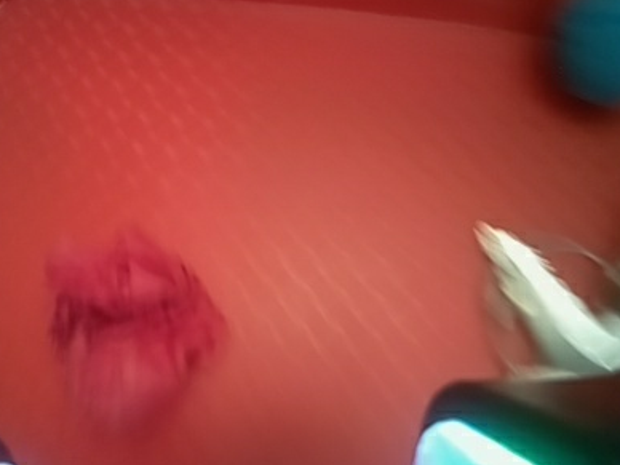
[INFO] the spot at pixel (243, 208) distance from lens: 16.9 cm
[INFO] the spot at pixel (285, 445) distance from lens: 15.3 cm
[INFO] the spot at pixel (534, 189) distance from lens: 17.7 cm
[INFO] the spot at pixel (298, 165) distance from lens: 17.4 cm
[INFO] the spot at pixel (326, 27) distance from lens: 18.6 cm
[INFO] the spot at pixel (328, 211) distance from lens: 17.1 cm
